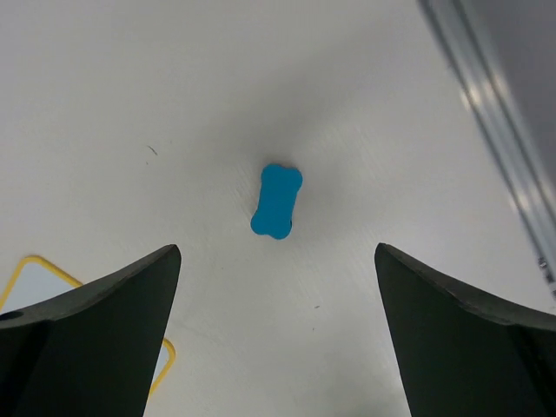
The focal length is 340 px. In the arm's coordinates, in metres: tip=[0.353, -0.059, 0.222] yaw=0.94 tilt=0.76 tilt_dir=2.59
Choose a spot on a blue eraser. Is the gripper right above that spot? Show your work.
Blue eraser: pixel (281, 182)
Where the gripper would land: (294, 205)
Error right in the image ≈ -0.014 m
Error up in the image ≈ 0.024 m
Image right, in the arm's axes = (cos(yaw), sin(yaw)) = (cos(0.94), sin(0.94)) = (0.590, 0.808)
Image up, in the arm's axes = (-sin(yaw), cos(yaw)) = (-0.808, 0.590)
Move = error right * image right + error up * image up = -0.014 * (0.590, 0.808) + 0.024 * (-0.808, 0.590) = (-0.028, 0.003) m
New position = tip + move = (0.353, -0.059) + (-0.028, 0.003) = (0.325, -0.056) m
Length of the move = sqrt((-0.028)^2 + 0.003^2) = 0.028 m
Lined up (within 0.02 m)? 0.028 >= 0.02, so no
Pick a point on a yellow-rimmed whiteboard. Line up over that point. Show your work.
Yellow-rimmed whiteboard: pixel (37, 280)
Where the gripper would land: (294, 205)
Error right in the image ≈ -0.309 m
Error up in the image ≈ -0.092 m
Image right, in the arm's axes = (cos(yaw), sin(yaw)) = (cos(0.94), sin(0.94)) = (0.590, 0.808)
Image up, in the arm's axes = (-sin(yaw), cos(yaw)) = (-0.808, 0.590)
Move = error right * image right + error up * image up = -0.309 * (0.590, 0.808) + (-0.092) * (-0.808, 0.590) = (-0.108, -0.304) m
New position = tip + move = (0.353, -0.059) + (-0.108, -0.304) = (0.245, -0.363) m
Length of the move = sqrt((-0.108)^2 + (-0.304)^2) = 0.323 m
Lined up before moving (within 0.02 m)? 0.323 >= 0.02, so no
